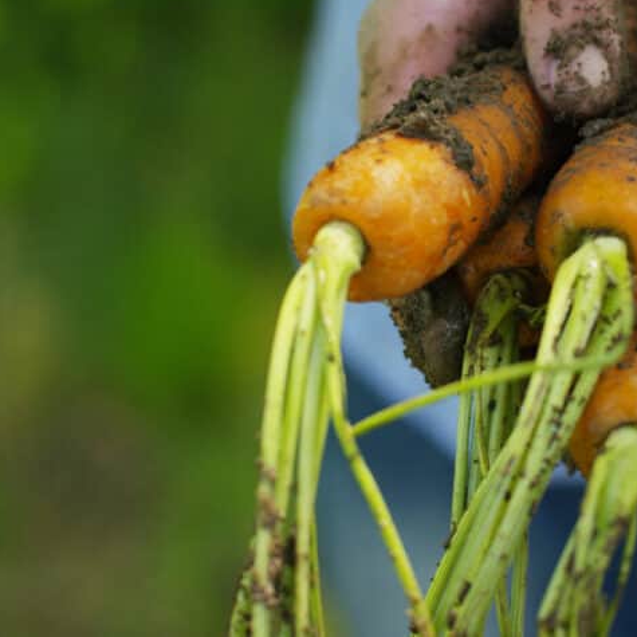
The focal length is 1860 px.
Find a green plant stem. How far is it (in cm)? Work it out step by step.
Location: (335, 275)
Endpoints: (319, 234), (415, 629)
Apparent span = √((415 − 319)² + (629 − 234)²) = 406 px
True span ≈ 9.1 cm
Distance = focal length × true span / apparent span = 1860 × 9.1 / 406 = 41.7 cm
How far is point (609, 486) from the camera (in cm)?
41.9
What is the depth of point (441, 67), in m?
0.488
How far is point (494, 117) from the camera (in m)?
0.466
